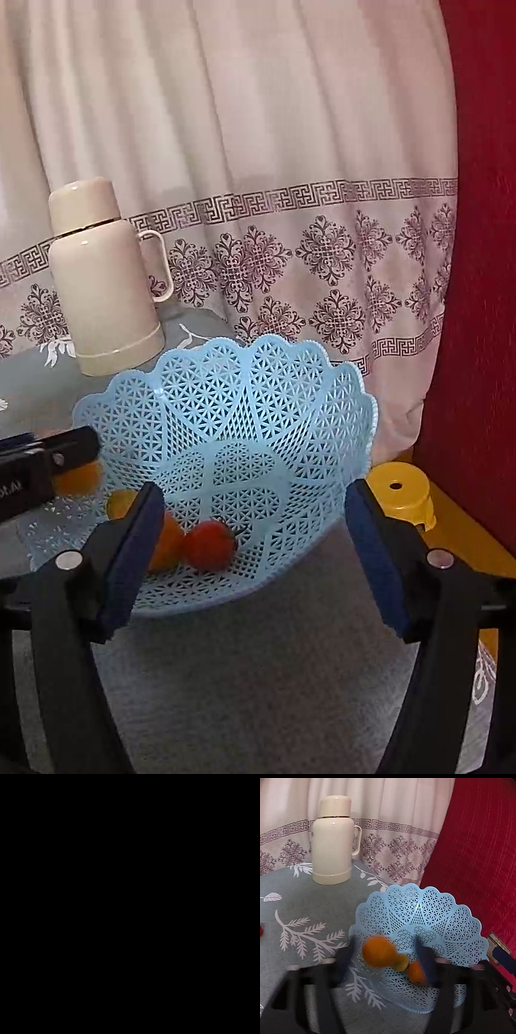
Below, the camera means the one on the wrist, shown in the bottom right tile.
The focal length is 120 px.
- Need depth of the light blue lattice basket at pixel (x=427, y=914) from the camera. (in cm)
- 24 cm
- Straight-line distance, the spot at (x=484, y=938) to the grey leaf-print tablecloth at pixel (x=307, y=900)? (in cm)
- 36 cm
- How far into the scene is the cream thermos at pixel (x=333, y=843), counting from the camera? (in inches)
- 10 in
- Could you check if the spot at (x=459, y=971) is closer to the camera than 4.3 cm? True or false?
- False
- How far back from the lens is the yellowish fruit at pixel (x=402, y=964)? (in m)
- 0.14 m
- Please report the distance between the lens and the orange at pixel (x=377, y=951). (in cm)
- 10 cm
